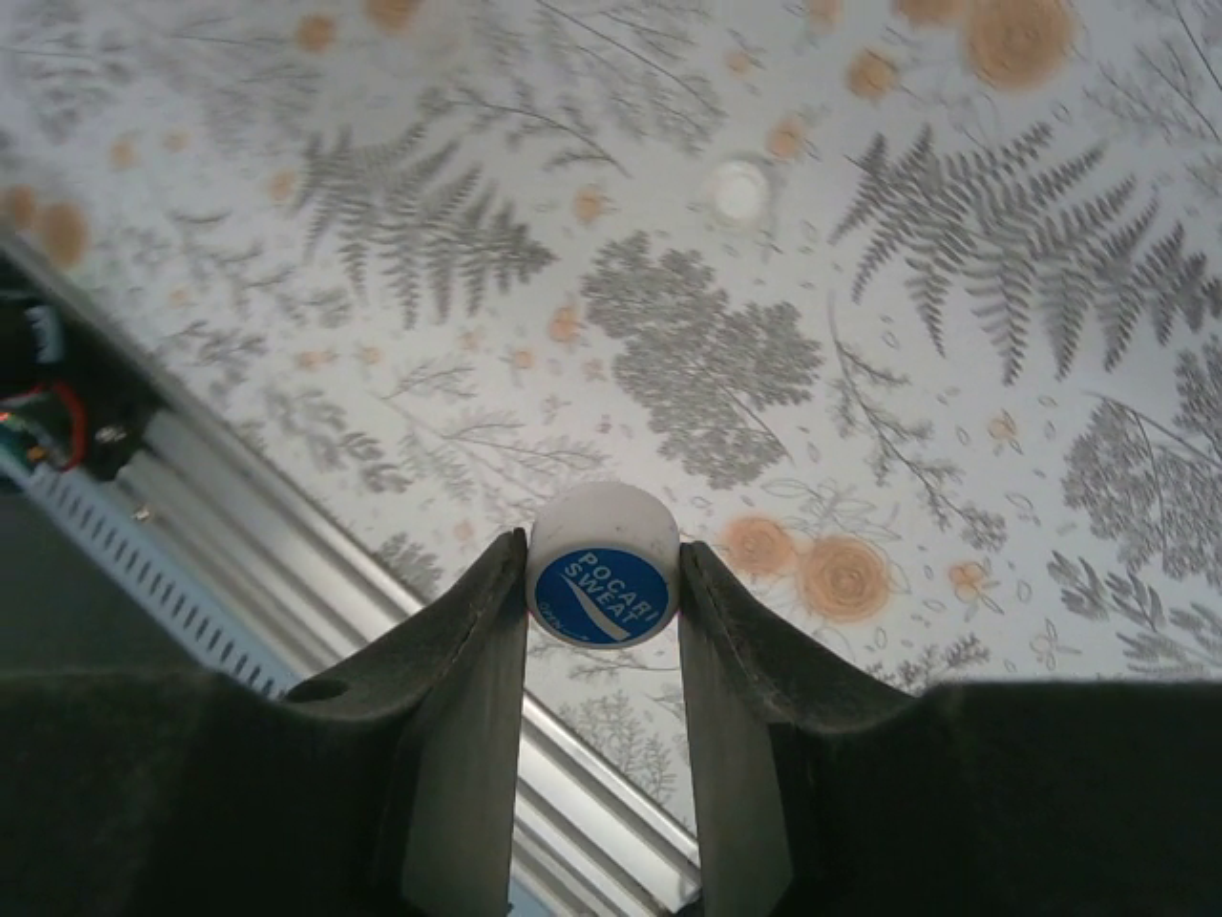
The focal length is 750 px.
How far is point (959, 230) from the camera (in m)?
0.315
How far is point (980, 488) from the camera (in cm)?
32.2
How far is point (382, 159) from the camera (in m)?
0.392
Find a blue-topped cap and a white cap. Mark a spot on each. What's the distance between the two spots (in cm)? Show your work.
Blue-topped cap: pixel (602, 595), depth ≈ 13.5 cm
White cap: pixel (604, 520), depth ≈ 13.4 cm
Difference in the image plane ≈ 1.4 cm
Depth difference = 13.5 - 13.4 = 0.1 cm
Straight-line distance = √(difference in the image plane² + depth difference²) = √(1.4² + 0.1²) = 1.4 cm
